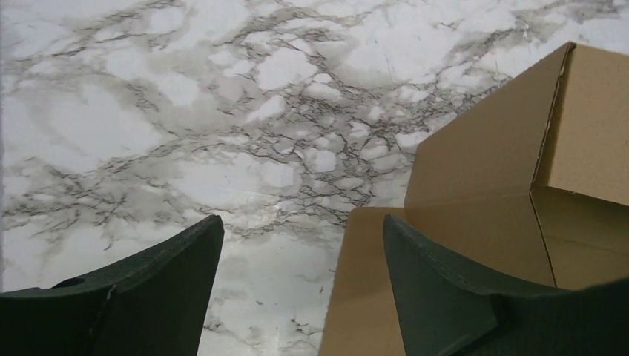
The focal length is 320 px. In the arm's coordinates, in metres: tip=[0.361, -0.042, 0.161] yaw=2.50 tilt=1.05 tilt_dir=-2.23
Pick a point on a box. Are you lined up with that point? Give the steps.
Box: at (518, 192)
Going straight down, the gripper lands at: (302, 230)
Gap right in the picture ≈ 0.093 m
Gap up in the picture ≈ 0.011 m
Picture right, in the arm's axes = (cos(yaw), sin(yaw)) = (cos(2.50), sin(2.50)) = (-0.801, 0.598)
Picture up, in the arm's axes = (-sin(yaw), cos(yaw)) = (-0.598, -0.801)
Move = gap right × picture right + gap up × picture up = 0.093 × (-0.801, 0.598) + 0.011 × (-0.598, -0.801) = (-0.081, 0.047) m
Target = tip + move = (0.361, -0.042) + (-0.081, 0.047) = (0.280, 0.005) m
Distance to move = √((-0.081)² + 0.047²) = 0.094 m
Lined up (within 0.02 m)? 0.094 ≥ 0.02, so no
